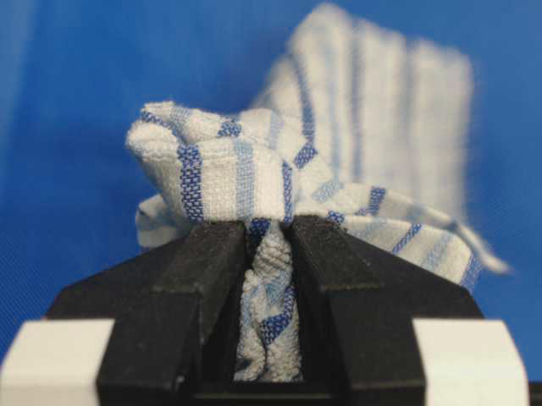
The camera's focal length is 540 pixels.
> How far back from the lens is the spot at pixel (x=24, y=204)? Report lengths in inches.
8.3
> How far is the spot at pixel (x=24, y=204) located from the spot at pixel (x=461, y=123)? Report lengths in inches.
6.8
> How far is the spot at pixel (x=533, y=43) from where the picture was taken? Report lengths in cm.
21.6
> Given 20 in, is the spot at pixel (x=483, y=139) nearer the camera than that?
Yes.
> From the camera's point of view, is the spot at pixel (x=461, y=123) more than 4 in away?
Yes.
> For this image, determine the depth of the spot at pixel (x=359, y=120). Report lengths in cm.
20.4
